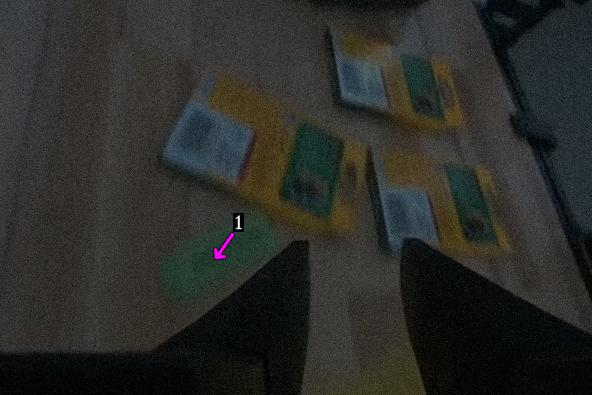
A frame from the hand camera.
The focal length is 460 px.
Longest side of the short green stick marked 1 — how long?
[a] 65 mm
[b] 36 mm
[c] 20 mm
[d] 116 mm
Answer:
a
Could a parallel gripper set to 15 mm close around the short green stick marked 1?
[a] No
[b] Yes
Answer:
a
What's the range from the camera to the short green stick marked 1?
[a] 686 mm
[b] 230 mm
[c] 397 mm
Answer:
b
